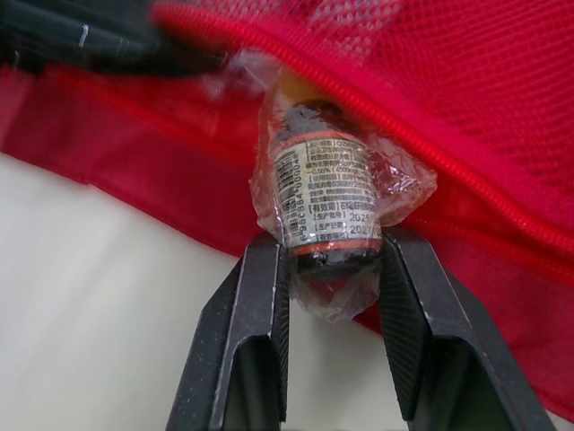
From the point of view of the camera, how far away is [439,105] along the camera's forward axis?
4.14 inches

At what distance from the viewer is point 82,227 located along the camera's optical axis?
135 mm

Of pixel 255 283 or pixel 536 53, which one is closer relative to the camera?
pixel 255 283

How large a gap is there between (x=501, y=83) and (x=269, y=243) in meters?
0.090

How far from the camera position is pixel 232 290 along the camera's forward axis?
0.222ft

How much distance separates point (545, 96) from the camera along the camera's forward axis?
0.336 feet

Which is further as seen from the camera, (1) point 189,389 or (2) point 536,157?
(2) point 536,157

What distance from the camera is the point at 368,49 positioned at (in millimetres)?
109

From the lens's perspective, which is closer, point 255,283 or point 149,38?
point 255,283

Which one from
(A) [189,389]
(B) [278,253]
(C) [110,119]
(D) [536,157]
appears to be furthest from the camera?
(C) [110,119]

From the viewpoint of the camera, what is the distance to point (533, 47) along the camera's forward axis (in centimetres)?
10.8

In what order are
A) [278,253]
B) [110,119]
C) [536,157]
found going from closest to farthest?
1. [278,253]
2. [536,157]
3. [110,119]

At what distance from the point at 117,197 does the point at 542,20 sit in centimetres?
16.1

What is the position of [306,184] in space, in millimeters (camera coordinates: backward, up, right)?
(-80, 7, 4)

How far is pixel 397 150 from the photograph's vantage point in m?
0.089

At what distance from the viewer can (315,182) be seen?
0.080 metres

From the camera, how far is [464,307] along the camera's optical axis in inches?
2.47

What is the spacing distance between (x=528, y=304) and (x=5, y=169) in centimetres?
20.0

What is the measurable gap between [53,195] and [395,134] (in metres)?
0.136

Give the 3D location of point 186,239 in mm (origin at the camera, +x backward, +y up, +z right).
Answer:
(-127, -8, -37)

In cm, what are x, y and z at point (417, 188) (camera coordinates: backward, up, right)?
(-8.4, 0.7, 3.1)

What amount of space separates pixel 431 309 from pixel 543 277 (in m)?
0.049

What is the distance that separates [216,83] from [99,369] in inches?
4.29
